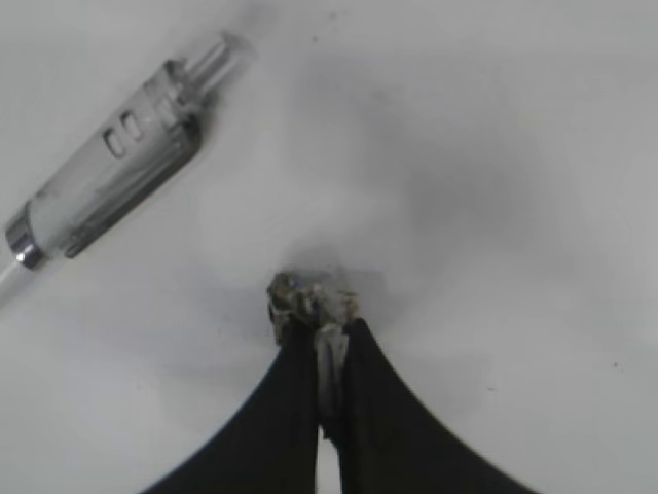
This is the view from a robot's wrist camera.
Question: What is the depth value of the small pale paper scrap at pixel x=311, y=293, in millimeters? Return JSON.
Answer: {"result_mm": 115}

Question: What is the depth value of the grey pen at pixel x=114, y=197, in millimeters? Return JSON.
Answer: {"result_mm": 102}

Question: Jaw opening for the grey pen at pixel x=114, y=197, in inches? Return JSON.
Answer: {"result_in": 0.6}

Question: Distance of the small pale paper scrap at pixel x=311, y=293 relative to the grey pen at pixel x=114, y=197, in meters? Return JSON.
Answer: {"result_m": 0.046}

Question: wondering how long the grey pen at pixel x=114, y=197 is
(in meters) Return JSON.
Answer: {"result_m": 0.065}

